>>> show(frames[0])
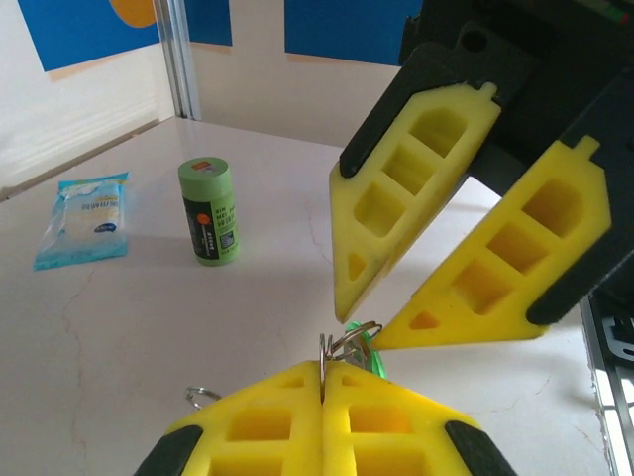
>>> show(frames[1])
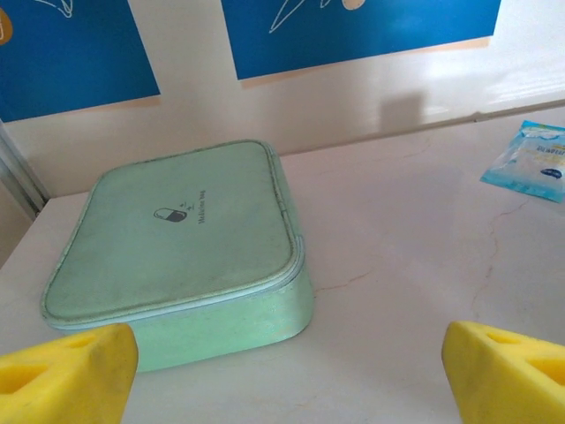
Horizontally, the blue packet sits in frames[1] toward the right.
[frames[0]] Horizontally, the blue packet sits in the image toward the left.
